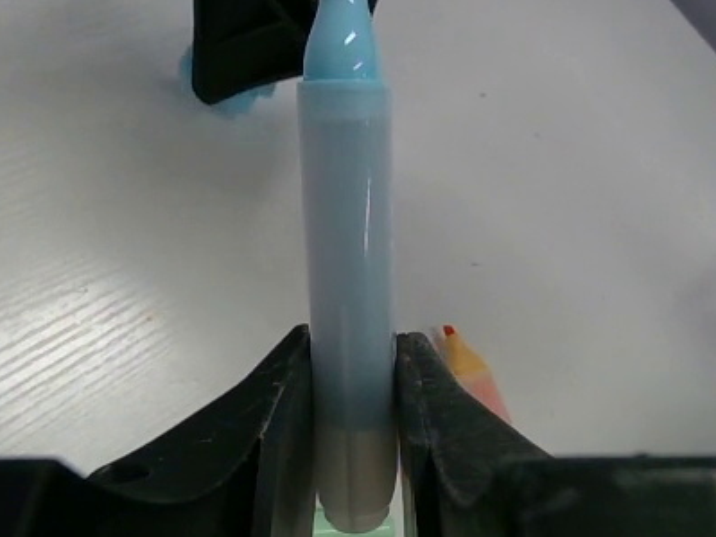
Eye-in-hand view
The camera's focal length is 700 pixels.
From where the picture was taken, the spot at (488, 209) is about 403 mm away.
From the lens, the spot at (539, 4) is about 530 mm away.
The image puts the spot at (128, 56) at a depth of 346 mm.
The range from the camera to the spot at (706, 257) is 472 mm.
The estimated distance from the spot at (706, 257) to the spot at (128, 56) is 386 mm.
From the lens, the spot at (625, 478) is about 34 mm away.
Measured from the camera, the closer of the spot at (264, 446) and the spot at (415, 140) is the spot at (264, 446).
